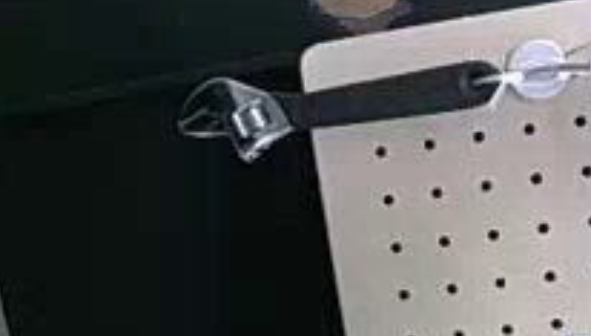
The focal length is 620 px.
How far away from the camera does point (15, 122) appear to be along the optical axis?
1.556ft

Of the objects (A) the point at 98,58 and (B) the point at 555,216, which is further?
(A) the point at 98,58

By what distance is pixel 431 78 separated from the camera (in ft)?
0.910

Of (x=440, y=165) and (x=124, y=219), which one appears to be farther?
(x=124, y=219)

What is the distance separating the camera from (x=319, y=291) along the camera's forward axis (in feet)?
1.414

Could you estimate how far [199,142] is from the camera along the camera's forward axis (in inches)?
17.35

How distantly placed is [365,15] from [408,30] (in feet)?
0.168

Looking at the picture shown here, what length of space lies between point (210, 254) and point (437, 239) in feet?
0.534

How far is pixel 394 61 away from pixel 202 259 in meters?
0.198

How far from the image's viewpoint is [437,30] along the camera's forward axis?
0.354 m

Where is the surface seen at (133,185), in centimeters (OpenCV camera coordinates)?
(-11.2, 1.2, 45.7)

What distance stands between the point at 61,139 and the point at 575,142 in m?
0.350

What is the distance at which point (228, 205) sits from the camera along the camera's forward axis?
0.441 meters

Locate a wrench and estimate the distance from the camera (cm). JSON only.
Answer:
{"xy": [388, 101], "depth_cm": 28.0}

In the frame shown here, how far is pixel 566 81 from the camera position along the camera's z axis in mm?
344

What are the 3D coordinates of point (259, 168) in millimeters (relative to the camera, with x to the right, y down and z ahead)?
(-23, 0, 432)

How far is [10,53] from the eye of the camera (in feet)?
1.543
